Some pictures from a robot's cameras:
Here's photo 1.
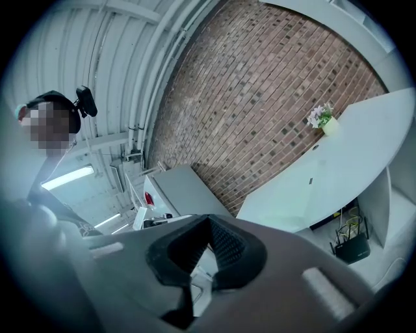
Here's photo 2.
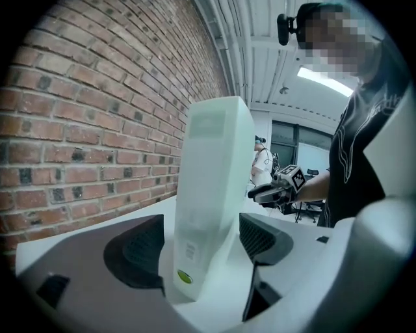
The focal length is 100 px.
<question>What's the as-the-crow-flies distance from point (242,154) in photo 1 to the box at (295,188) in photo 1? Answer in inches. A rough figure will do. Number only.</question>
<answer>22</answer>
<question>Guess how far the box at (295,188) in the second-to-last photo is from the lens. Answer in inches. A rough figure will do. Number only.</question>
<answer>16</answer>
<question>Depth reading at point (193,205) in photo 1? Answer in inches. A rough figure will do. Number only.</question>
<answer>37</answer>
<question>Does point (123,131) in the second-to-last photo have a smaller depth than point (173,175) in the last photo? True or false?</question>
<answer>False</answer>
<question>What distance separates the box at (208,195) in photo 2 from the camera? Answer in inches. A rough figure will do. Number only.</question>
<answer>3</answer>
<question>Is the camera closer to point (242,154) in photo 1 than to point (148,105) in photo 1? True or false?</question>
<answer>True</answer>
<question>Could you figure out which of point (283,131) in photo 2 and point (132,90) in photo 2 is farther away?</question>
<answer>point (283,131) in photo 2</answer>
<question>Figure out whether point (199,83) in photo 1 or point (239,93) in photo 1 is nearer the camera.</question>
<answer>point (239,93) in photo 1</answer>
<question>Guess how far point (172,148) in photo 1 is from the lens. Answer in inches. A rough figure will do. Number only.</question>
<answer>58</answer>
